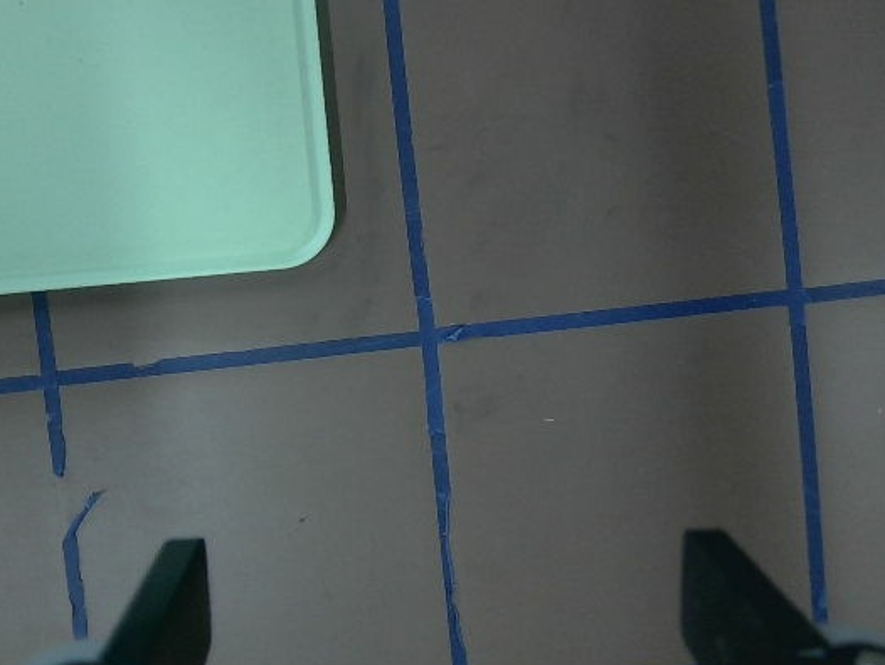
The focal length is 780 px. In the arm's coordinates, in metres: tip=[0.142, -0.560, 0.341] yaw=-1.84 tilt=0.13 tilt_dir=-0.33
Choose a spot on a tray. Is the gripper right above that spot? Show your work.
Tray: at (81, 76)
Going straight down, the gripper lands at: (402, 375)
Error right in the image ≈ -0.198 m
Error up in the image ≈ 0.194 m
Image right, in the arm's axes = (cos(yaw), sin(yaw)) = (cos(-1.84), sin(-1.84)) = (-0.266, -0.964)
Image up, in the arm's axes = (-sin(yaw), cos(yaw)) = (0.964, -0.266)
Move = error right · image right + error up · image up = -0.198 · (-0.266, -0.964) + 0.194 · (0.964, -0.266) = (0.240, 0.139) m
Goal = tip + move = (0.142, -0.560) + (0.240, 0.139) = (0.382, -0.421) m
Length of the move = √(0.240² + 0.139²) = 0.277 m
Lined up (within 0.02 m)? 0.277 ≥ 0.02, so no
